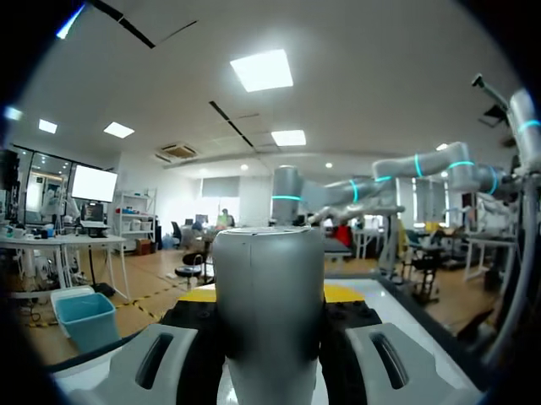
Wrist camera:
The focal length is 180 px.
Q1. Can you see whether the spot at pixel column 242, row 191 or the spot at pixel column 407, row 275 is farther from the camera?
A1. The spot at pixel column 242, row 191

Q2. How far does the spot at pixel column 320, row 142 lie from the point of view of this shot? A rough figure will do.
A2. 3.4 m

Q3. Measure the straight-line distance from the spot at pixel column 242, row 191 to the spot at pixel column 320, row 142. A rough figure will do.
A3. 2.7 m

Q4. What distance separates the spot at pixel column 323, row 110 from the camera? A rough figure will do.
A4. 2.3 m

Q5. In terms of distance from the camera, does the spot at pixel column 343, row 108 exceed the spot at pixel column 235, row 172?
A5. No

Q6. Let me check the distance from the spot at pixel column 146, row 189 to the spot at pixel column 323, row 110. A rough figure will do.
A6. 4.7 m

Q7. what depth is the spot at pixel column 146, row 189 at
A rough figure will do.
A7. 4.0 m

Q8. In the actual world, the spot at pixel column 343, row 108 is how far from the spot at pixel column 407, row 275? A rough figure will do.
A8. 2.8 m

